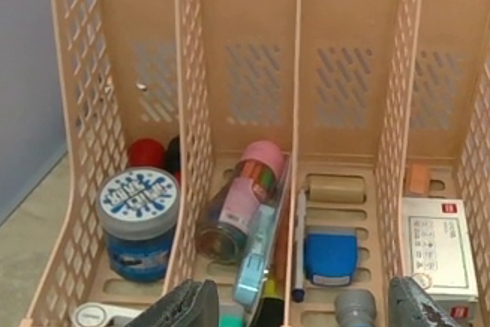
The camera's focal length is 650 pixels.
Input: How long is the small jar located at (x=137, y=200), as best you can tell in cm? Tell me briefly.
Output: 9.1 cm.
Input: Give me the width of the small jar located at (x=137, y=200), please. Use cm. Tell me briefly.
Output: 5.6 cm wide.
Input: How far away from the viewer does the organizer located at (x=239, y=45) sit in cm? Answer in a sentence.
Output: The depth is 54.8 cm.
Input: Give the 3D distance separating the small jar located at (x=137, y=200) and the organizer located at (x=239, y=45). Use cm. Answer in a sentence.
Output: It's about 15.7 cm.
